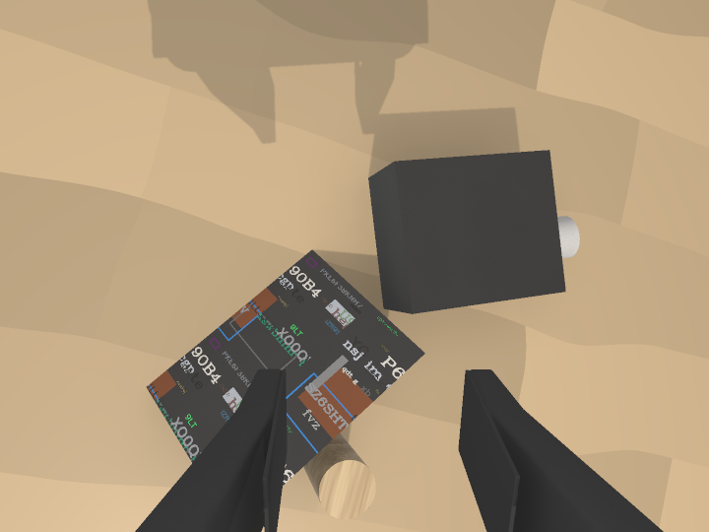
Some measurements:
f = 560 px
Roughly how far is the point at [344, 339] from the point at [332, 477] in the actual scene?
55 mm

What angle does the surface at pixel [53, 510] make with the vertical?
90 degrees

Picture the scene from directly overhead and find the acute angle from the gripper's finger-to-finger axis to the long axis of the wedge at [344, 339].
40 degrees

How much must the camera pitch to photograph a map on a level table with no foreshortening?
14 degrees

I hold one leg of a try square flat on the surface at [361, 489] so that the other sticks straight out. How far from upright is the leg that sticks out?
0 degrees

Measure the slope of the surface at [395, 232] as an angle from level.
90 degrees

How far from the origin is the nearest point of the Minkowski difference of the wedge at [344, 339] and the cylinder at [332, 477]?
10 mm

